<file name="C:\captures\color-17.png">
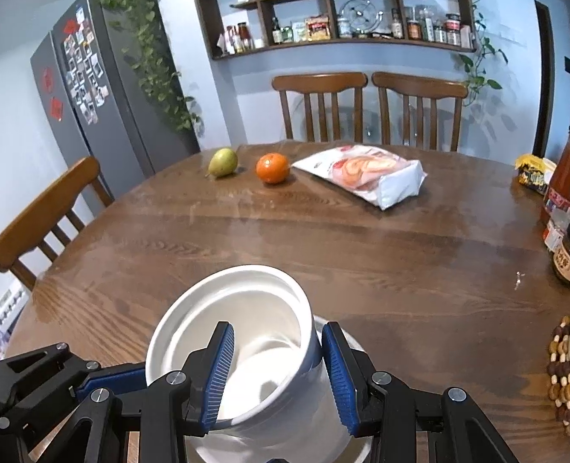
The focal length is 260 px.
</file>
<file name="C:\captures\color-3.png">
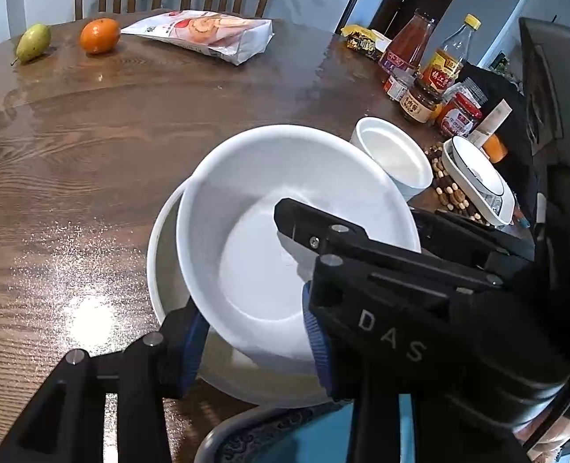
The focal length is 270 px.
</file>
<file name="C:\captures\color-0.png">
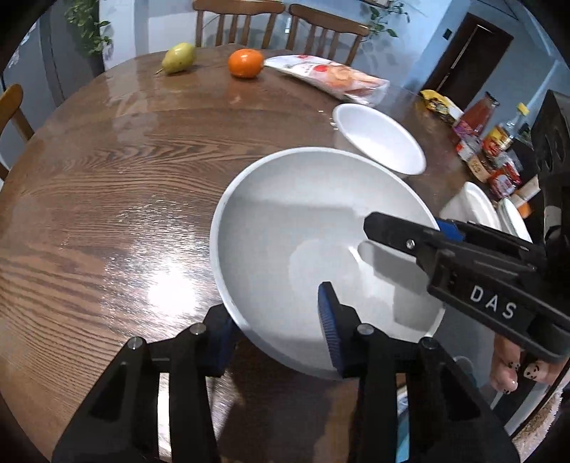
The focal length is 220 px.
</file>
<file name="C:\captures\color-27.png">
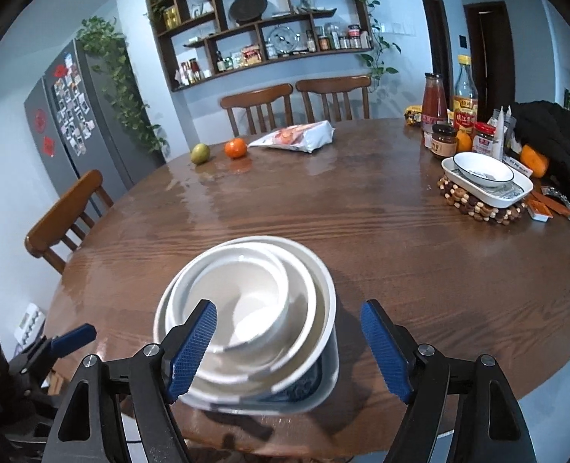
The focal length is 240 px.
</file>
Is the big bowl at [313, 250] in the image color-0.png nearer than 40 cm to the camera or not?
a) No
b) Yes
b) Yes
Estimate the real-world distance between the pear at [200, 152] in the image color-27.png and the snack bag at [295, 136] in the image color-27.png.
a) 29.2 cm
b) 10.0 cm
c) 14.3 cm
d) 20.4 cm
a) 29.2 cm
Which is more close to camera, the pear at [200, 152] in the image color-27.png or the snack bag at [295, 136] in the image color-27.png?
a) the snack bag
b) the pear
a) the snack bag
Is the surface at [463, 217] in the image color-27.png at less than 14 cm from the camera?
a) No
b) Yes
a) No
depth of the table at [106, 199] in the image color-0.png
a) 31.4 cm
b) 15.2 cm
b) 15.2 cm
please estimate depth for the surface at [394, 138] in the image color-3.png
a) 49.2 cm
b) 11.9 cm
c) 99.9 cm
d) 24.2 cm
d) 24.2 cm
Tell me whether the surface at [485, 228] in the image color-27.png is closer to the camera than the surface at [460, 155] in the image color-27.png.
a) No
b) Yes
b) Yes
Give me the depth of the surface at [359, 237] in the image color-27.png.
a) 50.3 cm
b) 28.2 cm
b) 28.2 cm
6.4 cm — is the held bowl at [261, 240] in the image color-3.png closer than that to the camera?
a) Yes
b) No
b) No
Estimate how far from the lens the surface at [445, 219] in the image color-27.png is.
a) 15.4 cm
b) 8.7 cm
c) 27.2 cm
c) 27.2 cm
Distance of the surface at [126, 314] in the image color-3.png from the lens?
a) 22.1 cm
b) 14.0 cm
b) 14.0 cm
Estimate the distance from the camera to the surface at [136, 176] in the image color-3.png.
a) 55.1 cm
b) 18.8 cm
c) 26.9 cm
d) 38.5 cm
b) 18.8 cm
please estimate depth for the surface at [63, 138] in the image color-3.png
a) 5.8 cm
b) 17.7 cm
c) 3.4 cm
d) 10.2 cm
b) 17.7 cm
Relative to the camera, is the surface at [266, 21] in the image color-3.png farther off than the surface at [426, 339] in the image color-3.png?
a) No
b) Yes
b) Yes
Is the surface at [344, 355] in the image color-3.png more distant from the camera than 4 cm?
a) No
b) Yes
b) Yes
